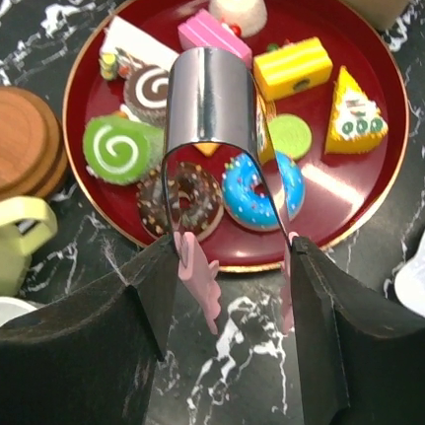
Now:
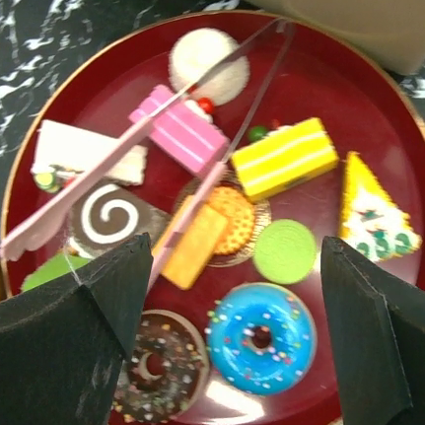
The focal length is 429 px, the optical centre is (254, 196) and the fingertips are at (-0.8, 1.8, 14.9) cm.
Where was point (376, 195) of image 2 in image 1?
[358, 93]
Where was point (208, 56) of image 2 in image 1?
out of view
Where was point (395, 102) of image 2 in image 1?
[374, 43]
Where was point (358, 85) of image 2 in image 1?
[348, 36]
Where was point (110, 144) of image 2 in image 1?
[160, 46]
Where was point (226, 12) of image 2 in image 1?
out of view
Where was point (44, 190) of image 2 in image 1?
[103, 75]
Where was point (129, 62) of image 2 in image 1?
out of view
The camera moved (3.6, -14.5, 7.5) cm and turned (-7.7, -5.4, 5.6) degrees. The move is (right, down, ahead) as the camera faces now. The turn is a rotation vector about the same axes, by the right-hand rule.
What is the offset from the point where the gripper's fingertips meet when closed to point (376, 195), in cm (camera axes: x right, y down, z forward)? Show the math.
In image 1: (358, 93)
Lens distortion: small
Corrected for the turn = (358, 93) rotated by (7.7, 5.4, -5.6) degrees = (393, 13)
Disparity in y = 13 − 195 = -182 px
Pixels from centre = 13 − 196 = -183 px
Depth = (focal length × move down − pixels from centre × move ahead) / disparity = (429 × (-14.5) − (-183) × 7.5) / (-182) = (-6220.5 − (-1372.5)) / (-182) = -4848 / (-182) = 26.6 cm
Right of the camera = (x − centre x) × depth / focal length = (376 − 254) × 26.6 / 429 = 7.6 cm
Down from the camera = (y − centre y) × depth / focal length = (195 − 196) × 26.6 / 429 = -0.1 cm
From the fingertips = (right, down, depth) − fingertips = (7.6, -0.1, 26.6) − (-0.8, 1.8, 14.9) = (8.4, -1.9, 11.7) cm
Would the fingertips close on that exact spot? no
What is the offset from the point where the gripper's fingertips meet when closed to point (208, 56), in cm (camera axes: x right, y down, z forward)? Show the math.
In image 1: out of view, so can't triangulate
Depth ≈ 30.0 cm
Right of the camera = (x − centre x) × depth / focal length = (208 − 254) × 30.0 / 429 = -3.2 cm
Down from the camera = (y − centre y) × depth / focal length = (56 − 196) × 30.0 / 429 = -9.8 cm
From the fingertips = (right, down, depth) − fingertips = (-3.2, -9.8, 30.0) − (-0.8, 1.8, 14.9) = (-2.4, -11.6, 15.1) cm
Would the fingertips close on that exact spot? no
